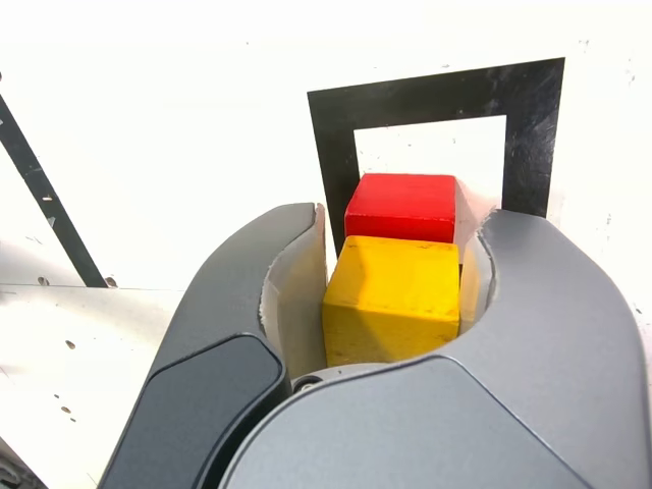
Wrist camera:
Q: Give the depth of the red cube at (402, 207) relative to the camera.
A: 14.6cm
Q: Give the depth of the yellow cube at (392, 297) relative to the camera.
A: 11.5cm
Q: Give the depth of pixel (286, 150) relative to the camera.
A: 18.6cm
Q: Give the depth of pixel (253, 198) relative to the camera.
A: 20.5cm
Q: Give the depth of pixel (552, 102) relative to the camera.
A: 14.8cm
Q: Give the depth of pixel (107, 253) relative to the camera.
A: 25.7cm
